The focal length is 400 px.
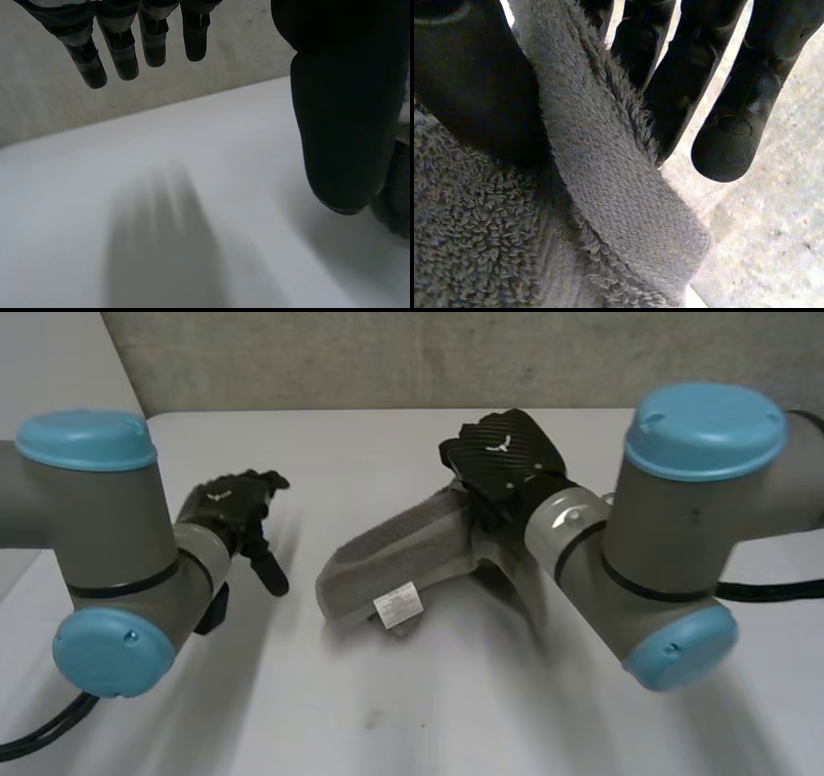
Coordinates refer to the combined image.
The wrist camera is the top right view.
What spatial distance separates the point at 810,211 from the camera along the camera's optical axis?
0.550 m

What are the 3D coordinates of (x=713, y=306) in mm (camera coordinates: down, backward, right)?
(229, -589, 141)

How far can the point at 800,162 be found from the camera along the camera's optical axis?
56.6cm

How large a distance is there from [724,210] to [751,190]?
0.050m

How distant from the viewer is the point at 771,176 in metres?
0.583

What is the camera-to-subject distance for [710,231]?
613 mm

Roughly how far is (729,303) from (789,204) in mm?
167

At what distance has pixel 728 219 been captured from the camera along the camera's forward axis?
601 mm

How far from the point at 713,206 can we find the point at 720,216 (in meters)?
0.019

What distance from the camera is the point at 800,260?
1.789 feet

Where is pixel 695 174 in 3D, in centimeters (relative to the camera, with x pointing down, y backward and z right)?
(3.3, -64.1, 12.0)

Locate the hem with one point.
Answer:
[610,175]

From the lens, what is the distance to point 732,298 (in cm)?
57.9

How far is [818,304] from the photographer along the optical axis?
0.526m
